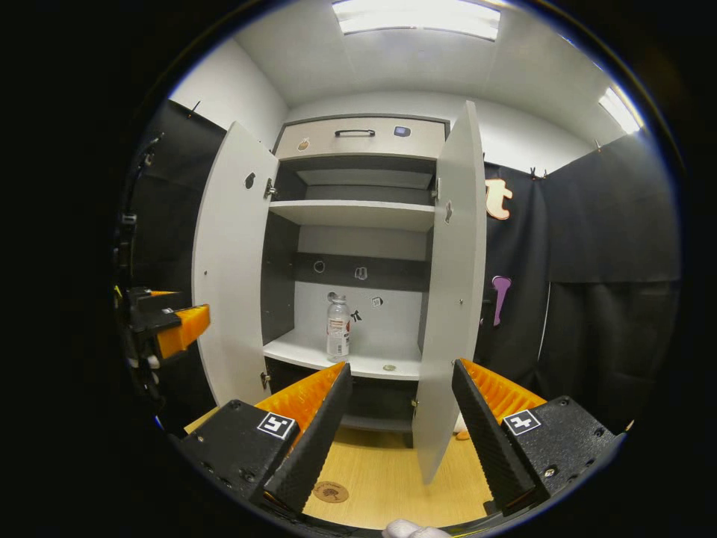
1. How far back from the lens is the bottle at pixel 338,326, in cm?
Around 52 centimeters.
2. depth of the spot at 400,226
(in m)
Depth: 0.64 meters.
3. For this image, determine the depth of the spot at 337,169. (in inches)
About 24 inches.
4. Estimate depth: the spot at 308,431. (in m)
That's 0.07 meters.
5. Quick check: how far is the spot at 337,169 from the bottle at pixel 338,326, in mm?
The distance is about 504 millimeters.
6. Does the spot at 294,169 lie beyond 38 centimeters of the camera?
yes
